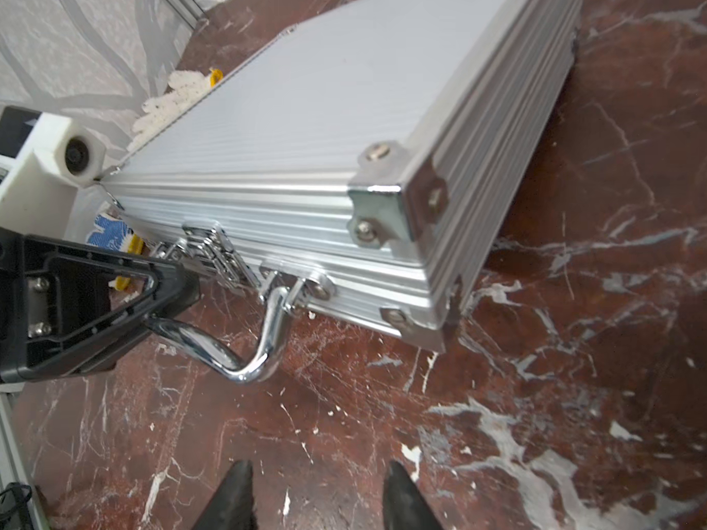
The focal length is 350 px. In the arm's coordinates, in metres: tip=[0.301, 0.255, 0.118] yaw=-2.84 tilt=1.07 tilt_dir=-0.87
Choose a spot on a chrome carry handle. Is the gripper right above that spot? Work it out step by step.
Chrome carry handle: pixel (284, 295)
Spot straight below the gripper: (439, 473)
Gap right in the image ≈ -0.014 m
Gap up in the image ≈ 0.055 m
Image right, in the arm's axes = (cos(yaw), sin(yaw)) = (cos(-2.84), sin(-2.84)) = (-0.955, -0.297)
Image up, in the arm's axes = (-sin(yaw), cos(yaw)) = (0.297, -0.955)
Move = gap right · image right + gap up · image up = -0.014 · (-0.955, -0.297) + 0.055 · (0.297, -0.955) = (0.030, -0.048) m
New position = tip + move = (0.301, 0.255) + (0.030, -0.048) = (0.331, 0.207) m
Length of the move = √(0.030² + (-0.048)²) = 0.057 m
Lined up (within 0.02 m)? 0.057 ≥ 0.02, so no
